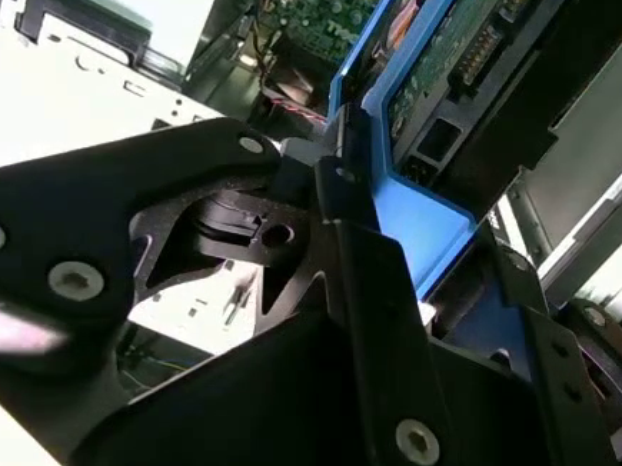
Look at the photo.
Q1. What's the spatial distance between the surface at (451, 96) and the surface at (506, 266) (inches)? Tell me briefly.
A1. The distance is about 1.6 inches.

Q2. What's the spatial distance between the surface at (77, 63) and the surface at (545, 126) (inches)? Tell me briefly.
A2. The distance is about 9.7 inches.

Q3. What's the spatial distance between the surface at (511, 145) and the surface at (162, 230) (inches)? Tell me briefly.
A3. The distance is about 3.0 inches.

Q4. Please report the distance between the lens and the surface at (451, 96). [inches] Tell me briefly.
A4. The surface at (451, 96) sits about 4.8 inches away.

